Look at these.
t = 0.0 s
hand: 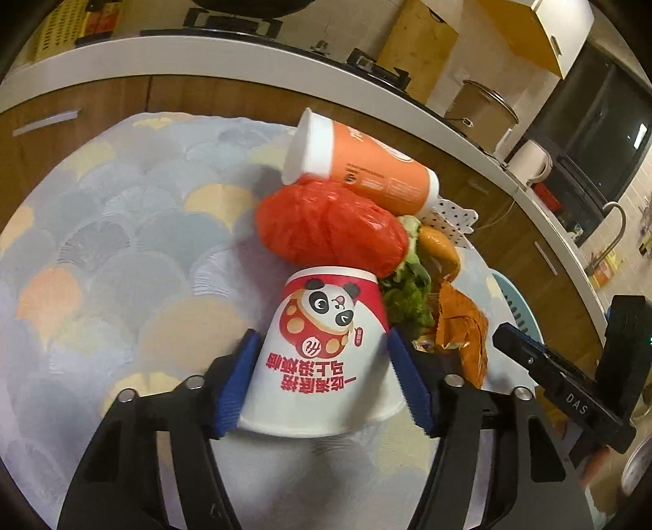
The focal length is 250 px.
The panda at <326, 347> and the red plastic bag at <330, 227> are 5.6cm apart.
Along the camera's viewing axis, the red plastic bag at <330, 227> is 12.0cm out.
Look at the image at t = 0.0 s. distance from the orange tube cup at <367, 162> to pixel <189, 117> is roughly 22.5cm
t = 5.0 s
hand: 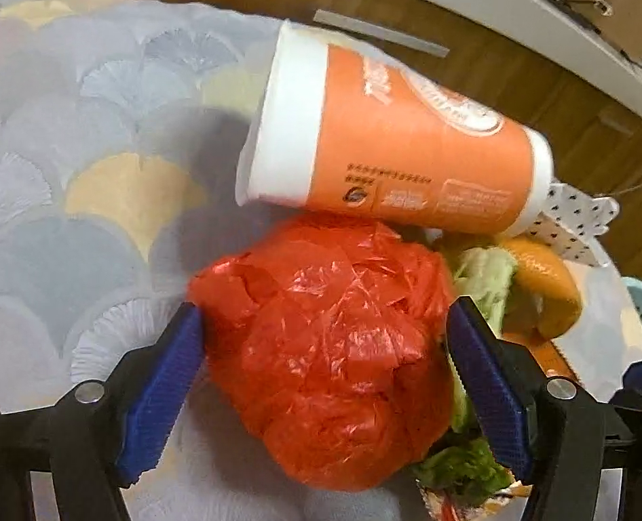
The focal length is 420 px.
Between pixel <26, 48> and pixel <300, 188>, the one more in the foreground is pixel <300, 188>.
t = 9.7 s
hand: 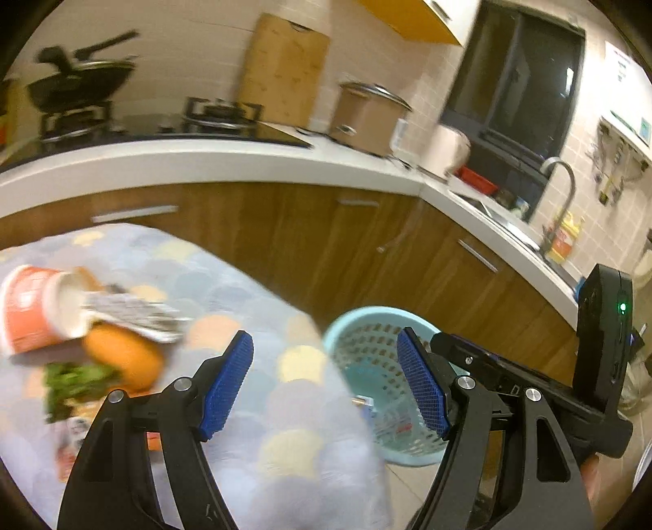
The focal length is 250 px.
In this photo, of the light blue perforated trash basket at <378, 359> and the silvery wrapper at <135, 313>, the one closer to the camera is the silvery wrapper.
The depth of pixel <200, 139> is 35.1cm.
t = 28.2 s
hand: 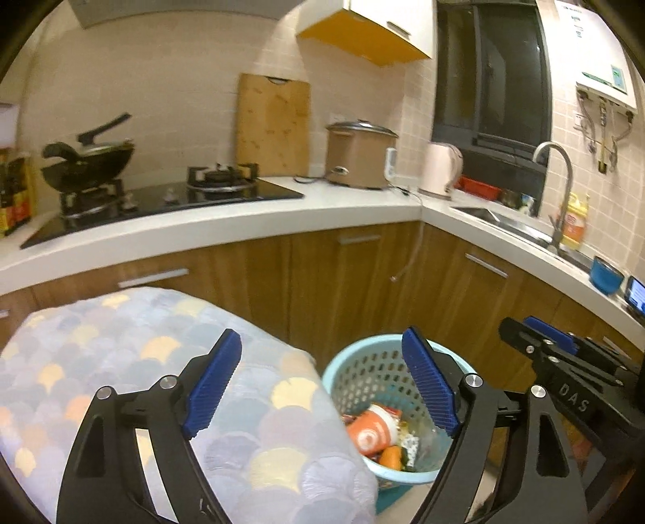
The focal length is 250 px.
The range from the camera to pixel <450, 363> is 8.3cm.
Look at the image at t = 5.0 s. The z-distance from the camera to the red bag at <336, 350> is 10.1cm.
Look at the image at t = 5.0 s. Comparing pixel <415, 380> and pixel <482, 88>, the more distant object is pixel <482, 88>.
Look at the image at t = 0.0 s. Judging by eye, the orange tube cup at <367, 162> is 15.0cm from the camera.
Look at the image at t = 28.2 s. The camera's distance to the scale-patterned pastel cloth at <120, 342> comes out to 24.8cm.
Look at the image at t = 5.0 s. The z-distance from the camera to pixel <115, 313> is 12.8cm.
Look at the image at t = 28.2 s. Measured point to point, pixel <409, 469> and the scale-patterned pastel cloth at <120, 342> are 54.3cm apart.
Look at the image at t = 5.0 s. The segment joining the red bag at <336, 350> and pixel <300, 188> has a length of 4.8cm.
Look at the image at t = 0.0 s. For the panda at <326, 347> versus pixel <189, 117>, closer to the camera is the panda at <326, 347>.
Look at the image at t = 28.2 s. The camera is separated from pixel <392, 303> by 89.7cm.
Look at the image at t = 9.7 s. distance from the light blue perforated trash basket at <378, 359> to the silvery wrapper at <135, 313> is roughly 43.4cm
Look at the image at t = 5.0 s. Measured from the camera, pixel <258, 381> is 9.9cm away.
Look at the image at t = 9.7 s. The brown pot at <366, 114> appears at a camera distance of 68.6cm.
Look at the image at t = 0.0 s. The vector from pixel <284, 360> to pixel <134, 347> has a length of 7.7cm.
